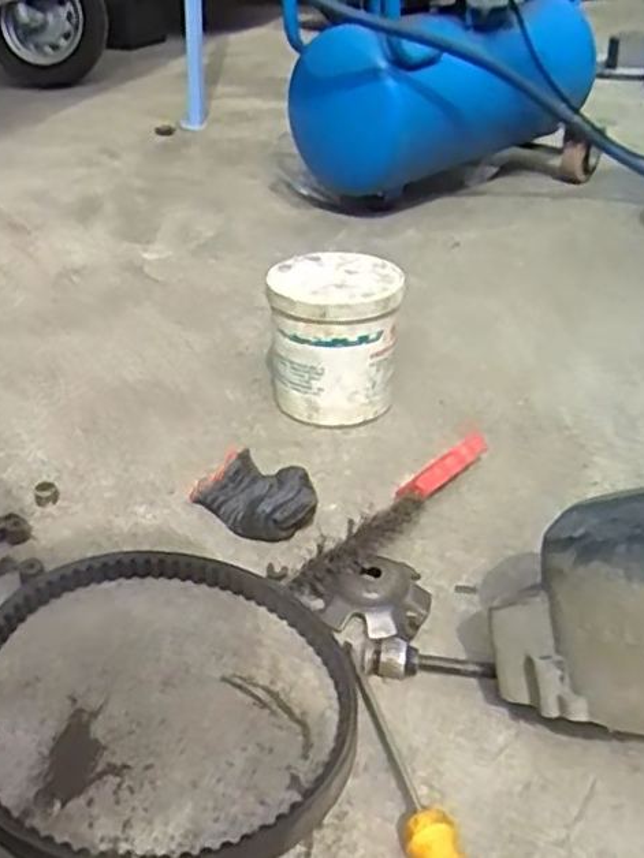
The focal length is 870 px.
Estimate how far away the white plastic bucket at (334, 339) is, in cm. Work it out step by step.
Endpoints: (334, 251), (334, 427)
Actual size ≈ 16.5 cm
Apparent size = 427 − 251 = 176 px
Depth = focal length × actual size / apparent size = 870 × 16.5 / 176 = 81.6 cm
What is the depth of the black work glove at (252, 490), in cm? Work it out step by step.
Endpoints: (198, 481), (313, 519)
Actual size ≈ 9.6 cm
Apparent size = √((313 − 198)² + (519 − 481)²) = 121 px
Depth = focal length × actual size / apparent size = 870 × 9.6 / 121 = 69.0 cm
